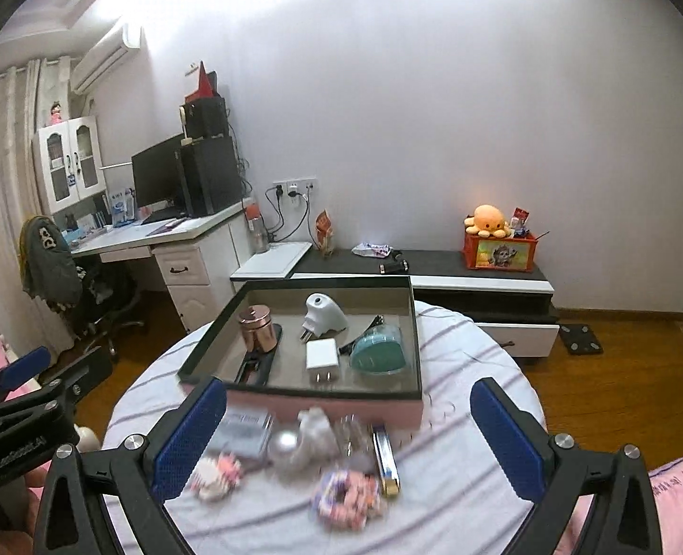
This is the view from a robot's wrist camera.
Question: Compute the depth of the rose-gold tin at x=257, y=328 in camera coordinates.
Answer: Approx. 374 millimeters

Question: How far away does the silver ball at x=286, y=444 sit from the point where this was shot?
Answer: Approx. 238 millimeters

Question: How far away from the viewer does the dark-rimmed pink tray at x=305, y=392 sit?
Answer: Approx. 270 millimeters

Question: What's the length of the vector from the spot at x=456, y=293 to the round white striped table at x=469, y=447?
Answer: Approx. 970 millimeters

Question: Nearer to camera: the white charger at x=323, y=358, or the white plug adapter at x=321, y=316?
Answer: The white charger

